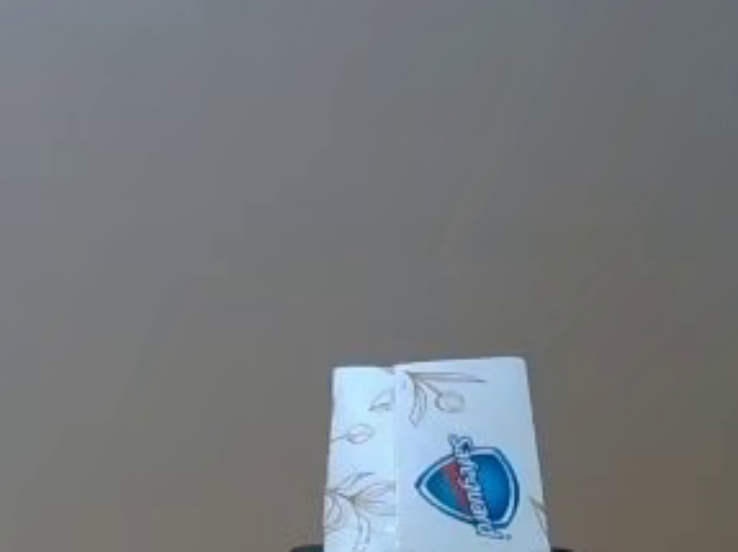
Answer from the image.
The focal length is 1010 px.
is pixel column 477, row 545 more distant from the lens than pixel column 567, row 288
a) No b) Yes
a) No
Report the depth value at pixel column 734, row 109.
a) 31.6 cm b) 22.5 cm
a) 31.6 cm
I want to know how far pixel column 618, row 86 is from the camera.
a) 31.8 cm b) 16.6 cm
a) 31.8 cm
